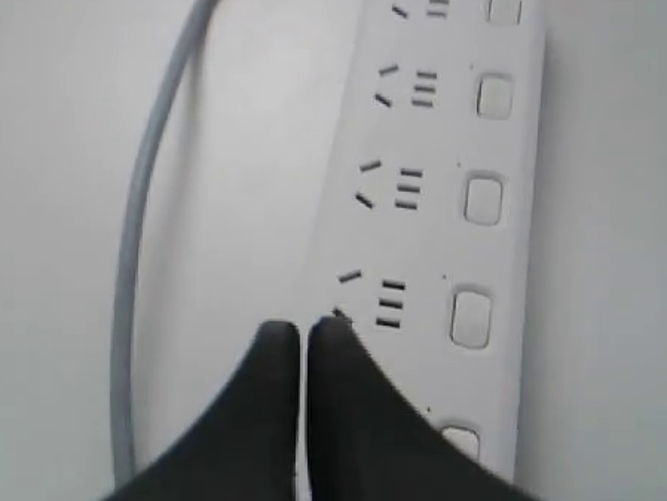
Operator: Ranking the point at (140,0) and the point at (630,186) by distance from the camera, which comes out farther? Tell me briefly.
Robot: Farther: the point at (140,0)
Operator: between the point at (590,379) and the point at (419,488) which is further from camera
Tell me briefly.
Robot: The point at (590,379) is more distant.
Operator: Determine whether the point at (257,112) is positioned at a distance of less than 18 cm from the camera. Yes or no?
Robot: No.
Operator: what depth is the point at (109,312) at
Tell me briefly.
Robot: Roughly 26.4 cm from the viewpoint.
